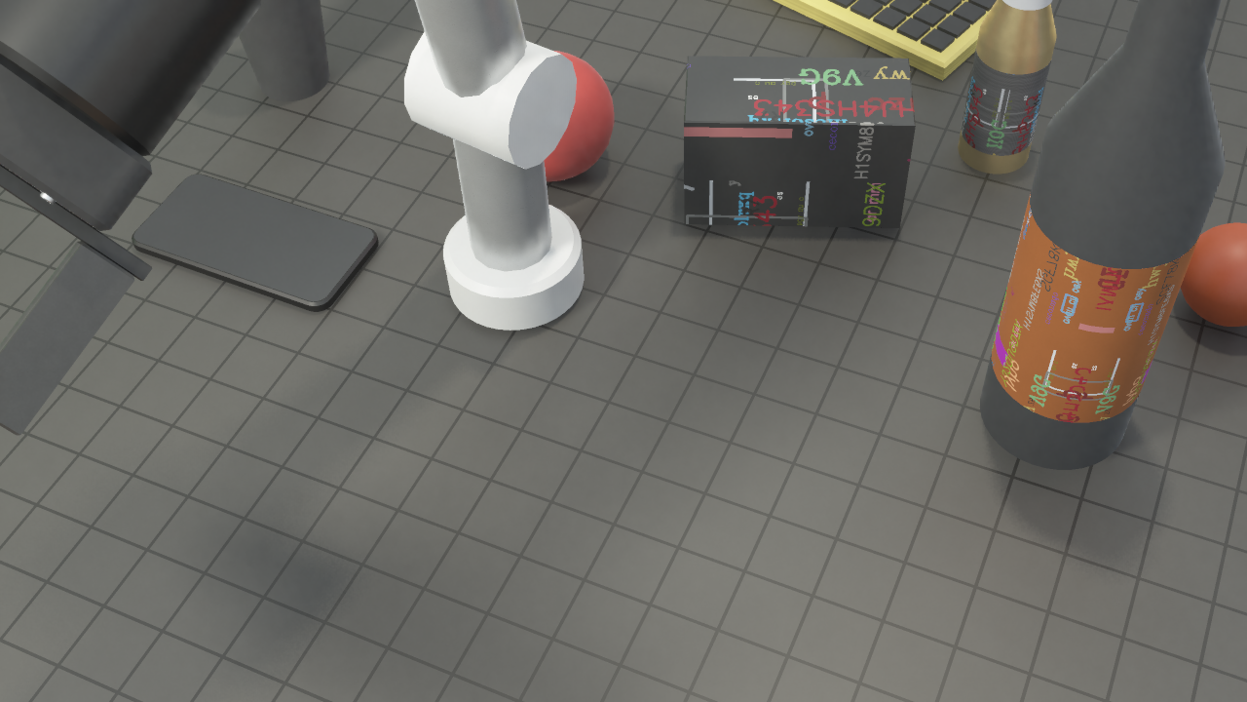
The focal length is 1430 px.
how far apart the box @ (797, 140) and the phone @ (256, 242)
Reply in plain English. The direct distance between the box @ (797, 140) and the phone @ (256, 242) works out to 32.6 centimeters.
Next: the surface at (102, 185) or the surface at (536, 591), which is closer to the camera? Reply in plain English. For the surface at (102, 185) versus the surface at (536, 591), closer to the camera is the surface at (102, 185).
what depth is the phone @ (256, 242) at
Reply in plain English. The distance between the lens and the phone @ (256, 242) is 86.0 centimeters.
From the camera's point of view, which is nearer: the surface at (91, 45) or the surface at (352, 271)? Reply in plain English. Depth-wise, of the surface at (91, 45) and the surface at (352, 271), the nearer is the surface at (91, 45).
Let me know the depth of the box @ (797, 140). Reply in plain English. The image puts the box @ (797, 140) at a depth of 81.1 centimeters.
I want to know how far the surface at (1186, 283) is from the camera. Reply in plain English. The surface at (1186, 283) lies at roughly 78.3 centimeters from the camera.
